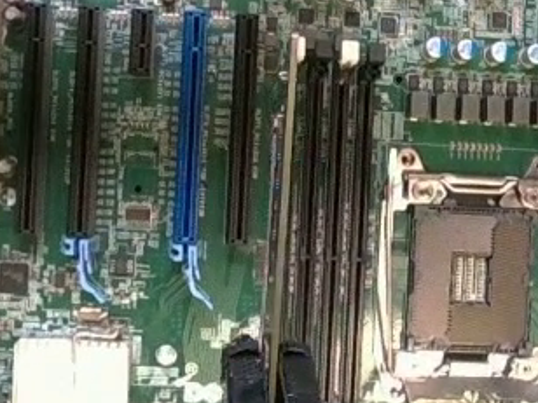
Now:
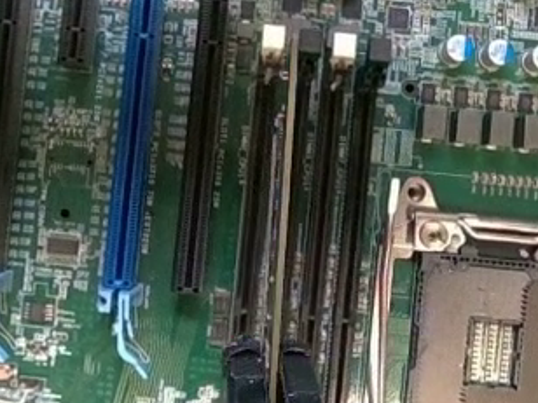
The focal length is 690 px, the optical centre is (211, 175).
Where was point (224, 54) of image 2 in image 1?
[257, 60]
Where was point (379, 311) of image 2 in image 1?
[384, 251]
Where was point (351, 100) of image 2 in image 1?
[355, 91]
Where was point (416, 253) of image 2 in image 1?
[410, 206]
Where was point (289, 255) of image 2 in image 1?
[312, 212]
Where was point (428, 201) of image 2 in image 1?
[417, 165]
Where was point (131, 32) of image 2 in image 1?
[185, 46]
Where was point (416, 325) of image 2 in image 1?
[412, 260]
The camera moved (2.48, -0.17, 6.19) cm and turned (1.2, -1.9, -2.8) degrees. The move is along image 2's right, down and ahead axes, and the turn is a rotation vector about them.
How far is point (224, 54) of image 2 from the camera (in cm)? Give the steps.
Match in image 1: (257, 60)
Lens distortion: small
With the camera's turn undone = (257, 60) rotated by (-1.2, 1.9, 2.8) degrees = (285, 77)
Shift in x = 285 - 224 = 61 px
Pixels from centre = 285 - 211 = 74 px
Depth = (focal length · move right - pixels from centre · move ahead) / shift = (690 · 2.48 - 74 · 6.19) / 61 = (1711.2 - 458.06) / 61 = 1253.14 / 61 = 20.5 cm
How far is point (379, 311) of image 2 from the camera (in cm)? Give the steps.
Match in image 1: (384, 251)
Lens distortion: small
With the camera's turn undone = (384, 251) rotated by (-1.2, 1.9, 2.8) degrees = (405, 275)
Shift in y = 275 - 311 = -36 px
Pixels from centre = 275 - 175 = 100 px
Depth = (focal length · move down - pixels from centre · move ahead) / shift = (690 · (-0.17) - 100 · 6.19) / (-36) = (-117.3 - 619) / (-36) = -736.3 / (-36) = 20.5 cm
